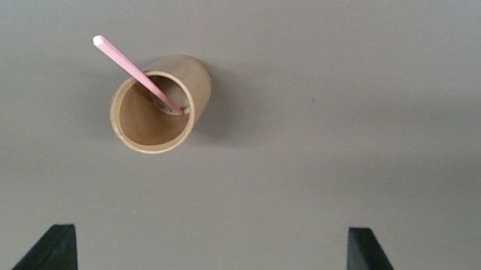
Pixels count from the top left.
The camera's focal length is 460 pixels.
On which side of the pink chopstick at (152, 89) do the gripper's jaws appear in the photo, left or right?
right
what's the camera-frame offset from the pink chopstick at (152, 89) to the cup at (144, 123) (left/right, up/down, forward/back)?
left by 2.3 centimetres; down by 3.9 centimetres; forward by 6.7 centimetres
